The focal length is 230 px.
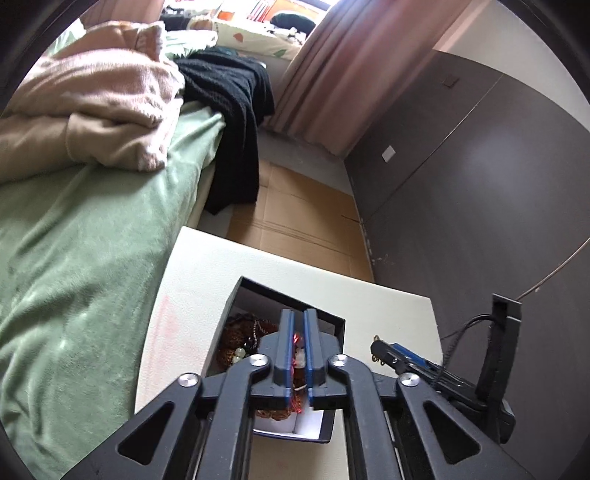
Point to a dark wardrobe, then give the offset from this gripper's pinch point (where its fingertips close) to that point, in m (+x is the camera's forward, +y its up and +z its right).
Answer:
(479, 185), offset (0.461, 0.293, 0.661)

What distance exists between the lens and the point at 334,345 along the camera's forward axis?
0.095m

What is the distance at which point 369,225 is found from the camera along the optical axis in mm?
1163

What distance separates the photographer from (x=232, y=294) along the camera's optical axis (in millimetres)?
169

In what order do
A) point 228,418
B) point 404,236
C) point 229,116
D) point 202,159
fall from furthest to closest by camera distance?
1. point 404,236
2. point 229,116
3. point 202,159
4. point 228,418

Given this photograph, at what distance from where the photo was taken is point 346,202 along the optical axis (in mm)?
1292

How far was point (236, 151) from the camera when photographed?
22.11 inches

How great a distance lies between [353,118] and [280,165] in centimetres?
60.0

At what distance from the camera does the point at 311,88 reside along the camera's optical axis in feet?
3.564

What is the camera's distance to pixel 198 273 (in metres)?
0.216

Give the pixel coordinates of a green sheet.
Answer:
(74, 277)

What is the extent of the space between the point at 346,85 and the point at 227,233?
1.132 meters

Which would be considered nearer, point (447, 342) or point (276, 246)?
point (447, 342)

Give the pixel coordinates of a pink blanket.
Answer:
[92,103]

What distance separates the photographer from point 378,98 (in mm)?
1097

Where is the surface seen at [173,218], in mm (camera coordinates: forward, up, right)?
(250, 47, -154)

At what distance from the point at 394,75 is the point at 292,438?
1.592 metres

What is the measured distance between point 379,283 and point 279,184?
0.680 meters

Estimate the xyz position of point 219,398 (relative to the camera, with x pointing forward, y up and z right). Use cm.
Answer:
(5.8, -4.4, -2.4)

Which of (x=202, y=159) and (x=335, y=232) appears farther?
(x=335, y=232)

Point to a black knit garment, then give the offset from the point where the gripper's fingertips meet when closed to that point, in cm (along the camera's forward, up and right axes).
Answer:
(232, 111), offset (31.7, 38.2, -15.3)
